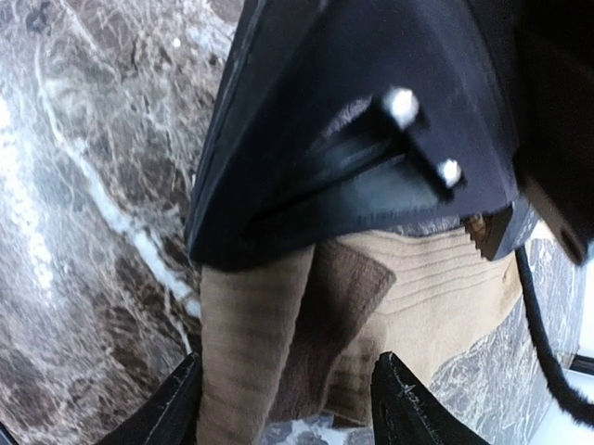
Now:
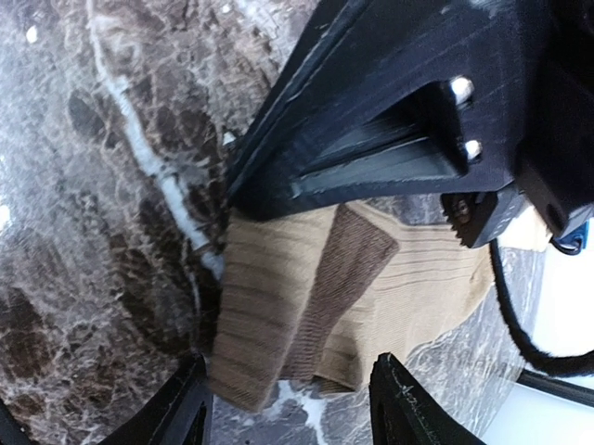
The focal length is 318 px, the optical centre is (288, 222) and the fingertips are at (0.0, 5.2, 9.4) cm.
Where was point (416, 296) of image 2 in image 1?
[438, 311]
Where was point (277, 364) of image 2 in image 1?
[266, 404]
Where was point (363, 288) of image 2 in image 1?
[358, 326]
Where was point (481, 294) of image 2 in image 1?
[516, 292]
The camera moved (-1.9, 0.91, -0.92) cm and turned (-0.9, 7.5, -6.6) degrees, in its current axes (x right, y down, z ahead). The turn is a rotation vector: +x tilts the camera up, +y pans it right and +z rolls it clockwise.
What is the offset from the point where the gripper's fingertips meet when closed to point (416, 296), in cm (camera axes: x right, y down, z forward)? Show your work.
Same point in image 1: (438, 311)
Lens distortion: too large to triangulate
Depth ≈ 17.3 cm
Right of the camera ≈ 7.5 cm
Down from the camera ≈ 4.4 cm
Offset = (right, down, depth) - fingertips = (7.5, 4.4, 17.3) - (0.0, 5.2, 9.4) = (7.5, -0.8, 7.9) cm
Between the fingers? no
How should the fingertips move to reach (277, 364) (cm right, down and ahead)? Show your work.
Same point in image 1: (266, 404)
Lens distortion: large, but it has little effect on this depth
With the camera's turn undone = (266, 404) rotated by (0.9, -7.5, 6.6) degrees = (203, 395)
Shift in x = 203 - 277 = -74 px
Pixels from centre = 203 - 288 = -85 px
Depth = (focal length * move right - pixels from centre * move ahead) / shift = (318 * (-1.9) - (-85) * (-0.92)) / (-74) = (-604.2 - 78.2) / (-74) = -682.4 / (-74) = 9.2 cm
Right of the camera ≈ -0.4 cm
Down from the camera ≈ 4.4 cm
Offset = (right, down, depth) - fingertips = (-0.4, 4.4, 9.2) - (0.0, 5.2, 9.4) = (-0.4, -0.8, -0.2) cm
Between the fingers? yes
